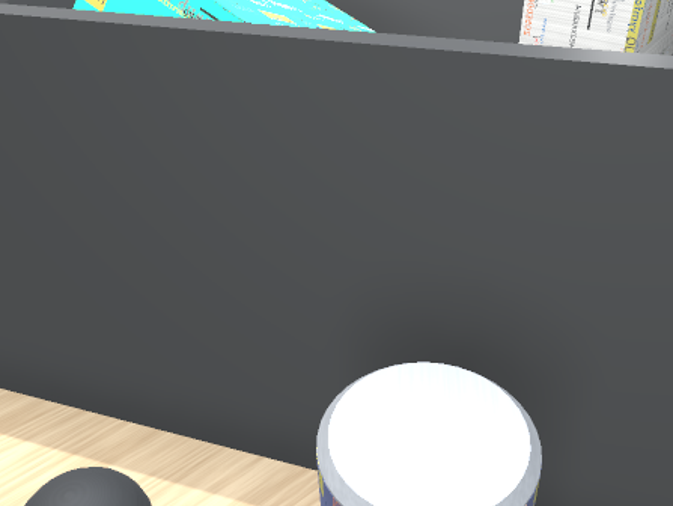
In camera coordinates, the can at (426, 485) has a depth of twenty-one centimetres.
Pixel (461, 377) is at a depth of twenty-five centimetres.
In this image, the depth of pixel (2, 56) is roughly twenty-eight centimetres.
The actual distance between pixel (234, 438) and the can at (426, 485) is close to seventeen centimetres.
